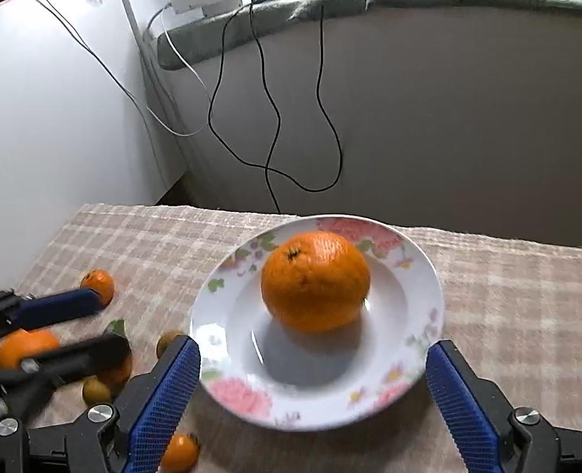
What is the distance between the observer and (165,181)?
747 millimetres

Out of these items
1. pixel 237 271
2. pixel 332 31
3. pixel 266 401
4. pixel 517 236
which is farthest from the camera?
pixel 517 236

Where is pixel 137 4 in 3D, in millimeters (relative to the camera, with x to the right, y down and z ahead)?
(-322, -480, 563)

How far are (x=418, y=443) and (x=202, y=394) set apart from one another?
0.513 ft

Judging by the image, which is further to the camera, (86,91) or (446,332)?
(86,91)

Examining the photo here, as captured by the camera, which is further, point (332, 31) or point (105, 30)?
point (105, 30)

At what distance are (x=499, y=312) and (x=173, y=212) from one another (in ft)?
1.237

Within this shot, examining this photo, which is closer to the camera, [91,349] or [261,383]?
[91,349]

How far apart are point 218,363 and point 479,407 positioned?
18.8cm

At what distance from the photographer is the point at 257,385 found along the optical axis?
0.216 meters

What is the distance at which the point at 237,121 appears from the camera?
64.2cm

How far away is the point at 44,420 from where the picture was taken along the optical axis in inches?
9.28

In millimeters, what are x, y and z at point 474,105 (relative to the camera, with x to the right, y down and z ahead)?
(276, -204, 461)

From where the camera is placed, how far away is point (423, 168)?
575mm

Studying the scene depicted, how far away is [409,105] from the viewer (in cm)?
50.8

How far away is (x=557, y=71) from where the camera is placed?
360 millimetres

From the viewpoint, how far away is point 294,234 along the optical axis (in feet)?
0.981

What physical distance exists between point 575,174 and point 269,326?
55.4 centimetres

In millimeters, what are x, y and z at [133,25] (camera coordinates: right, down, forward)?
(-328, -433, 578)

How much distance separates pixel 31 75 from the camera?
415 millimetres

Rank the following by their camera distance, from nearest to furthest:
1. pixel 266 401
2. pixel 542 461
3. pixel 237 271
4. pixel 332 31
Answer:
pixel 542 461 < pixel 266 401 < pixel 237 271 < pixel 332 31

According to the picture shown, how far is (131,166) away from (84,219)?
202mm

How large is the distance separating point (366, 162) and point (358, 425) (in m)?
0.499
